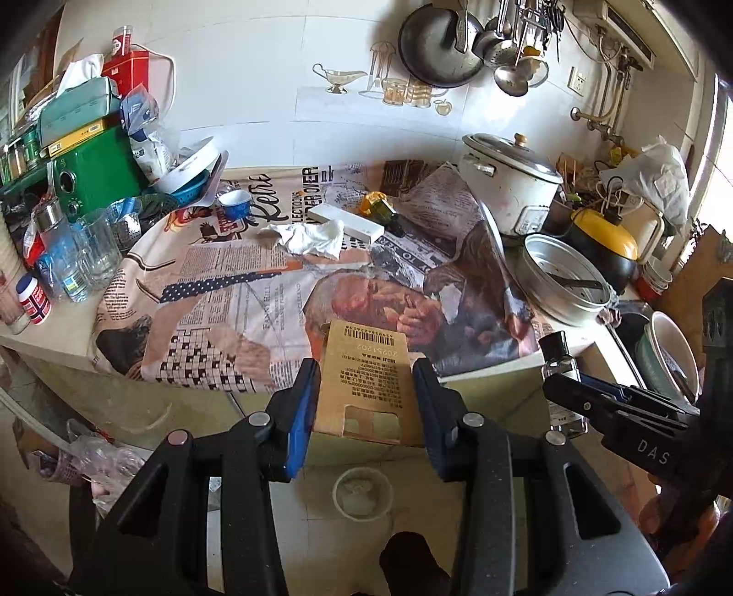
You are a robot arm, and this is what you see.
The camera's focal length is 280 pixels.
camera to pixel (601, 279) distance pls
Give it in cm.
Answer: Looks like 47.3 cm.
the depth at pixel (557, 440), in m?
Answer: Roughly 0.059 m from the viewpoint.
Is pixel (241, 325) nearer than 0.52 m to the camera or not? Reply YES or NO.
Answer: YES
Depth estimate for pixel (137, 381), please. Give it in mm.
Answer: Pixel (137, 381) sits about 268 mm away.
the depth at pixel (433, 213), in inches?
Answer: It's about 22.5 in away.
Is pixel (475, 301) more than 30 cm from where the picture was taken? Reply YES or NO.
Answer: YES
